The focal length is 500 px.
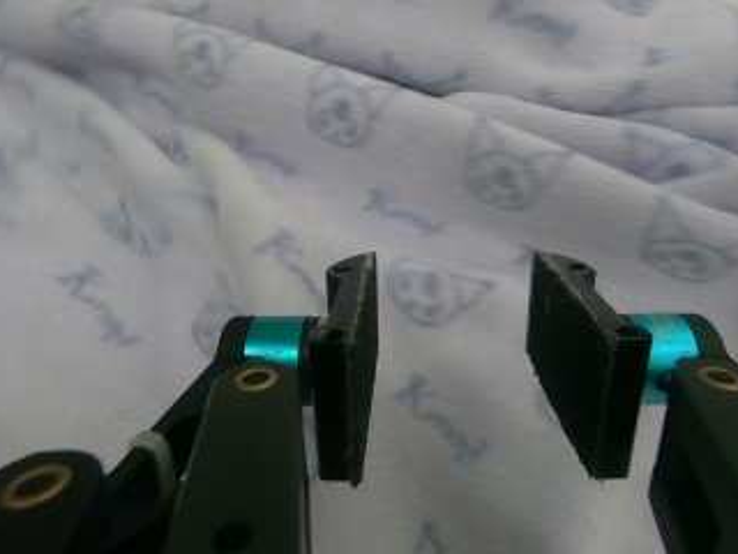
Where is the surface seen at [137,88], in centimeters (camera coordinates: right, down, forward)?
(-8.7, -7.1, 19.5)

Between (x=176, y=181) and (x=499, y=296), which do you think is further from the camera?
(x=176, y=181)

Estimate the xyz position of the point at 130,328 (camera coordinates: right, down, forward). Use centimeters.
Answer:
(-7.1, 1.5, 15.4)

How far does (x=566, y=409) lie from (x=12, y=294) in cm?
16.8

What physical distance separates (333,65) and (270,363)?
5.54 inches

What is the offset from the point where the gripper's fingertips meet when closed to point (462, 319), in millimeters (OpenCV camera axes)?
(11, 6, 33)

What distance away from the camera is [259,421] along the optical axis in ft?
0.194

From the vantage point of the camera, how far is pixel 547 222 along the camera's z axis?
15.9 cm

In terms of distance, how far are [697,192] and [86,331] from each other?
7.70 inches

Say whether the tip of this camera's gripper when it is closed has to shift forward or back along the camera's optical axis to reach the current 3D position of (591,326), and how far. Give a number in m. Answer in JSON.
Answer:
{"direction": "back", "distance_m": 0.036}

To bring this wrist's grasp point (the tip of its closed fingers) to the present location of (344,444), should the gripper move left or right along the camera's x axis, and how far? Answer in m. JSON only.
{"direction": "left", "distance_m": 0.020}

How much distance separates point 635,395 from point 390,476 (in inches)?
2.69

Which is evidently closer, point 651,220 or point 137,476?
point 137,476

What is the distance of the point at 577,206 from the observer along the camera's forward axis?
0.516 feet

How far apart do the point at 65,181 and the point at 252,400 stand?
164mm

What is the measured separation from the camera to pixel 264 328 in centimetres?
8.0

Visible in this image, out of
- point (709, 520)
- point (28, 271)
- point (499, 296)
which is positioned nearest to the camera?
point (709, 520)

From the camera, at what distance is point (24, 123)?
0.199 metres

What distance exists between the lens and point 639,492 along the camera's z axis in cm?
10.7

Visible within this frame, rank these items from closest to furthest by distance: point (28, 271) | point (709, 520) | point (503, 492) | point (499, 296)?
point (709, 520) → point (503, 492) → point (499, 296) → point (28, 271)

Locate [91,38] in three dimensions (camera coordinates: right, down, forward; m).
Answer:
(-0.103, -0.089, 0.193)

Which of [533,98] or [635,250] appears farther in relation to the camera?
[533,98]

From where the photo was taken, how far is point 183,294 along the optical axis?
0.155 meters

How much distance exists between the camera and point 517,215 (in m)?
0.162

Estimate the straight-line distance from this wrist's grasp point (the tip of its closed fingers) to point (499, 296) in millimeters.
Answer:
43

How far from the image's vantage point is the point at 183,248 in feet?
0.551

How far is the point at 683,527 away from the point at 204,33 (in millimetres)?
202
